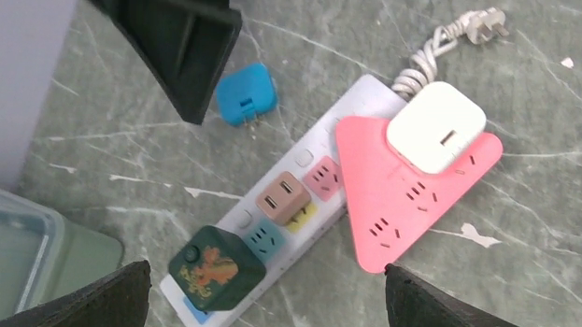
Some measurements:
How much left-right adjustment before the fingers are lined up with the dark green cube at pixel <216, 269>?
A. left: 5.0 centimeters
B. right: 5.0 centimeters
A. left: 5.0 centimeters
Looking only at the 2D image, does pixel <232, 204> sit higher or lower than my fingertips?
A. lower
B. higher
B. higher
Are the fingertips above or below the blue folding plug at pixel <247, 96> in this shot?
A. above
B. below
B. below
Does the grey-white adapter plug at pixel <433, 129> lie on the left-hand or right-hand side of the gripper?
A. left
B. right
B. right
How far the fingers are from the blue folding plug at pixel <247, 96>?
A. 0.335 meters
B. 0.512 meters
A. 0.335 meters
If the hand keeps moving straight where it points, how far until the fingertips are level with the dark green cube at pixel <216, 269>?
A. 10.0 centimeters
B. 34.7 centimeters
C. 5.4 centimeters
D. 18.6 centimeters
A. 10.0 centimeters
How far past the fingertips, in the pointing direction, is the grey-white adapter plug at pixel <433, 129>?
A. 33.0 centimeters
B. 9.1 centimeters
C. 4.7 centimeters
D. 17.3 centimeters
D. 17.3 centimeters
